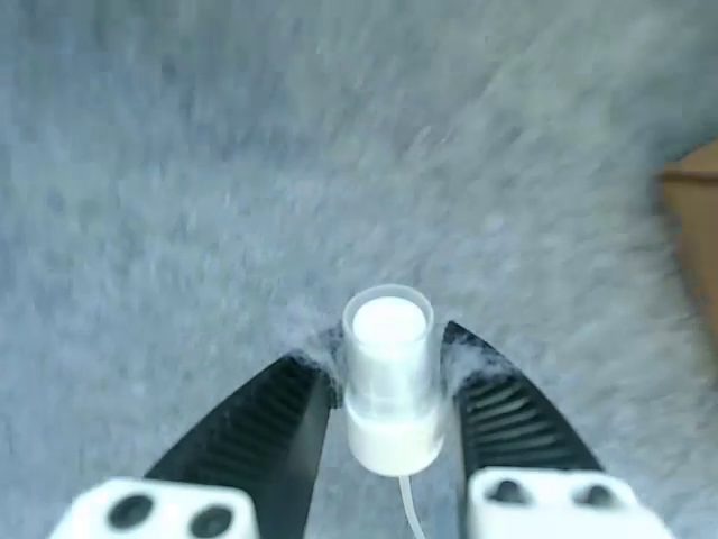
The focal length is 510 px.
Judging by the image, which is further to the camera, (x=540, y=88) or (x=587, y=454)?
(x=540, y=88)

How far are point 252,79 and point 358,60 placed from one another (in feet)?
0.125

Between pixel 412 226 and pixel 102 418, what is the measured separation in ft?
0.496

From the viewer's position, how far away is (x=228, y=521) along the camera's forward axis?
0.074 m

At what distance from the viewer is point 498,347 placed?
0.212m

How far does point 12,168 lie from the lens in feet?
0.608

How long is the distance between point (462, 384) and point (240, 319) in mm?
118

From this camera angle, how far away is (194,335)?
0.206 metres

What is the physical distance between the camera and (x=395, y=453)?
0.126m

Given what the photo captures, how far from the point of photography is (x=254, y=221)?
194 millimetres

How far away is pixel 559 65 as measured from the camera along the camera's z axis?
7.20 inches

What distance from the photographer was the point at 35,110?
18.0 cm

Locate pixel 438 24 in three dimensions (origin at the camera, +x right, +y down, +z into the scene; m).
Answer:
(0.028, -0.085, 0.178)

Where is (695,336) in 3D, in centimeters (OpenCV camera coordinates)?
(14.1, 2.9, 21.3)

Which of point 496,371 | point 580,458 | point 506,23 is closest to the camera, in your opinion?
point 580,458

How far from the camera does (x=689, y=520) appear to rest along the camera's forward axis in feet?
0.772

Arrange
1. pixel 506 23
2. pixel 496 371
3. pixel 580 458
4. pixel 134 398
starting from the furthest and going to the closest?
pixel 134 398
pixel 506 23
pixel 496 371
pixel 580 458

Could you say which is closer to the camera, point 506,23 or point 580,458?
point 580,458

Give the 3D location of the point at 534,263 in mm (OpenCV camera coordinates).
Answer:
(70, -2, 203)

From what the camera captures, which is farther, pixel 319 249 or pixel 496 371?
pixel 319 249

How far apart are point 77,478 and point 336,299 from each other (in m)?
0.137

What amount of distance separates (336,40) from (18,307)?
159 millimetres

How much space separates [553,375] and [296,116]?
149 millimetres
